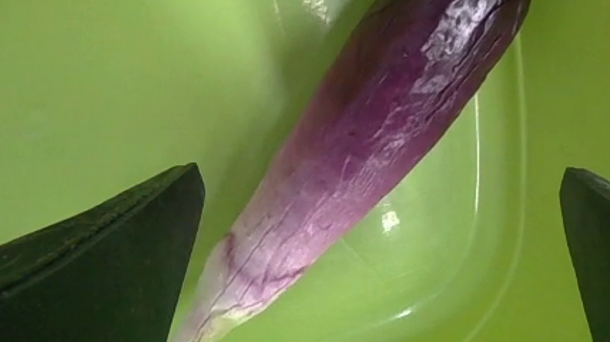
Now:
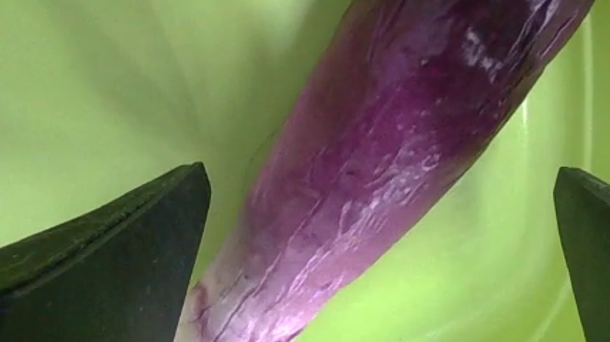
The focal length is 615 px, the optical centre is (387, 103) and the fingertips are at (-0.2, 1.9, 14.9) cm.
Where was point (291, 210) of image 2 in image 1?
[306, 163]
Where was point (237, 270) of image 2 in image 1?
[262, 211]
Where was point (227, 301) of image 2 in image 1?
[251, 238]
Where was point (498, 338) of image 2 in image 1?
[458, 316]
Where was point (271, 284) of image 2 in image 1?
[287, 221]
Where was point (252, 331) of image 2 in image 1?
[269, 262]
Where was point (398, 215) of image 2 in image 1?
[384, 173]
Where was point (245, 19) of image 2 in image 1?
[275, 43]
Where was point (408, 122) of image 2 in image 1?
[394, 97]
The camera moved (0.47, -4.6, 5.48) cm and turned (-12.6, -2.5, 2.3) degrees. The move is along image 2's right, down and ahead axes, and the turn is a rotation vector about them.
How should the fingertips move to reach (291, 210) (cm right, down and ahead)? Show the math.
Match in image 1: (306, 163)
Lens distortion: small
Without the rotation = (306, 163) rotated by (12.6, 2.5, -2.3) degrees = (333, 30)
Shift in y = 30 - 210 = -180 px
Pixels from centre = 30 - 103 = -73 px
Depth = (focal length * move down - pixels from centre * move ahead) / shift = (615 * (-4.6) - (-73) * 5.48) / (-180) = (-2829 - (-400.04)) / (-180) = -2428.96 / (-180) = 13.5 cm
Right of the camera = (x - centre x) * depth / focal length = (291 - 387) * 13.5 / 615 = -2.1 cm
Down from the camera = (y - centre y) * depth / focal length = (210 - 103) * 13.5 / 615 = 2.3 cm
Offset = (right, down, depth) - fingertips = (-2.1, 2.3, 13.5) - (-0.2, 1.9, 14.9) = (-1.9, 0.4, -1.4) cm
Would closing now pinch that exact spot? yes
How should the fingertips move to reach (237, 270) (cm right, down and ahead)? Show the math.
Match in image 1: (262, 211)
Lens distortion: small
Without the rotation = (262, 211) rotated by (12.6, 2.5, -2.3) degrees = (293, 79)
Shift in y = 79 - 270 = -191 px
Pixels from centre = 79 - 103 = -24 px
Depth = (focal length * move down - pixels from centre * move ahead) / shift = (615 * (-4.6) - (-24) * 5.48) / (-191) = (-2829 - (-131.52)) / (-191) = -2697.48 / (-191) = 14.1 cm
Right of the camera = (x - centre x) * depth / focal length = (237 - 387) * 14.1 / 615 = -3.4 cm
Down from the camera = (y - centre y) * depth / focal length = (270 - 103) * 14.1 / 615 = 3.8 cm
Offset = (right, down, depth) - fingertips = (-3.4, 3.8, 14.1) - (-0.2, 1.9, 14.9) = (-3.2, 1.9, -0.8) cm
Would closing now pinch that exact spot? maybe
